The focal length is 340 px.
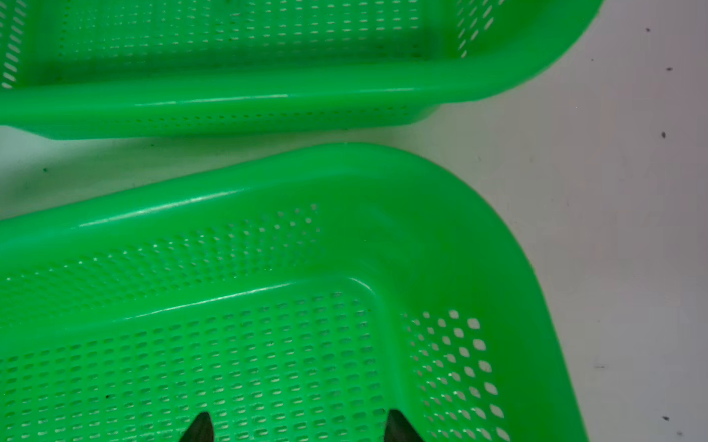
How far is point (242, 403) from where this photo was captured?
0.188 meters

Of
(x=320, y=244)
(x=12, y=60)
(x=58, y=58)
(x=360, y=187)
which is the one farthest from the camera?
(x=58, y=58)

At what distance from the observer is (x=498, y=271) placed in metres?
0.125

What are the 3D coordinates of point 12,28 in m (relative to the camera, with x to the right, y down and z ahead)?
(-0.249, -0.133, 0.210)

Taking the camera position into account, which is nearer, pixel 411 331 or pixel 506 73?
pixel 506 73

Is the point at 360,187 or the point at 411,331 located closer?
the point at 360,187

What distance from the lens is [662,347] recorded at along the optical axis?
8.32 inches

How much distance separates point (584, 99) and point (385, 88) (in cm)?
17.1

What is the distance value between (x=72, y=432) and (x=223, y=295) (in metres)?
0.125

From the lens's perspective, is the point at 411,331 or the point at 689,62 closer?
the point at 411,331

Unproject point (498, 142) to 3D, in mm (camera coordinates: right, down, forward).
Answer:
(88, -45, 235)

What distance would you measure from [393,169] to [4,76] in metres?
0.281

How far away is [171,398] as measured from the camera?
0.608 feet

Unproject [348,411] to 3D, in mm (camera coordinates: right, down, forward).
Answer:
(-4, 104, 192)

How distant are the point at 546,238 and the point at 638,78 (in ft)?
0.376

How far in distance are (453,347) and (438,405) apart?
1.49 inches

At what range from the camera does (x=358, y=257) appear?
0.656 ft

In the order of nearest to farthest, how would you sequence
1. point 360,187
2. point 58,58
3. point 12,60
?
point 360,187
point 12,60
point 58,58

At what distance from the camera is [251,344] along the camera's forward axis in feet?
0.642

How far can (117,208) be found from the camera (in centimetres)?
11.8

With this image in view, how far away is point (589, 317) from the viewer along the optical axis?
0.212 m

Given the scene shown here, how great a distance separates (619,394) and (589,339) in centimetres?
2.8

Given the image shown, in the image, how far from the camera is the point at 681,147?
0.240m
